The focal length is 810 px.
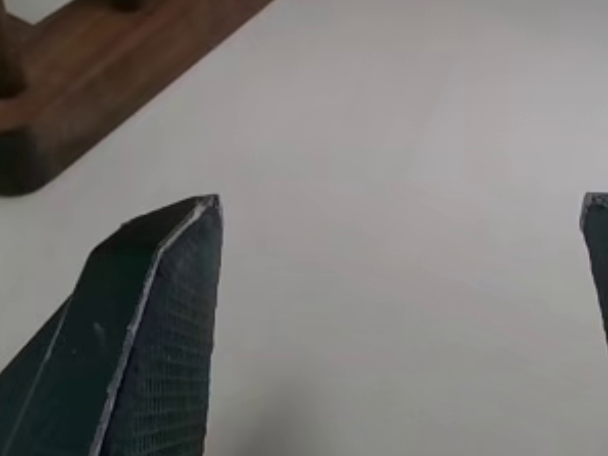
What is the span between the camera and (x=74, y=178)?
187mm

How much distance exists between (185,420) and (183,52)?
137mm

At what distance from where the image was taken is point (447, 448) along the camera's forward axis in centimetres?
14.5

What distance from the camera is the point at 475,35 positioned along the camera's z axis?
224 millimetres

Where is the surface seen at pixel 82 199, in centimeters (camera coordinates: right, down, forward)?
(-5.0, -0.7, 18.4)

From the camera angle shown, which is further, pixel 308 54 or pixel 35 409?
pixel 308 54

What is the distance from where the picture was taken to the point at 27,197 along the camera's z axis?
7.25 inches

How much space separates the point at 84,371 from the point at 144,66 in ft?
0.442

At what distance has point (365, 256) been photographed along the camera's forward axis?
0.174 meters

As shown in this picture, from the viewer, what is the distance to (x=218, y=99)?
206mm

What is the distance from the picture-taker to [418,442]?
0.477 feet

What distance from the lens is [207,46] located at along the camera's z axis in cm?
21.3

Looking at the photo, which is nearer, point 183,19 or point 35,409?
point 35,409

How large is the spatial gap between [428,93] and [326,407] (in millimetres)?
95

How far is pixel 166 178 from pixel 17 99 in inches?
1.48

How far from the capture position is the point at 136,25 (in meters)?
0.188

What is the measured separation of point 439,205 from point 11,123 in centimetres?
9.4

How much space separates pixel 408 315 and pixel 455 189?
1.52 inches

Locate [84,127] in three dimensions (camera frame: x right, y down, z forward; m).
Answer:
(-0.049, -0.023, 0.183)

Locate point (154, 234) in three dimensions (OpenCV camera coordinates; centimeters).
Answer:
(-1.6, 0.1, 8.7)
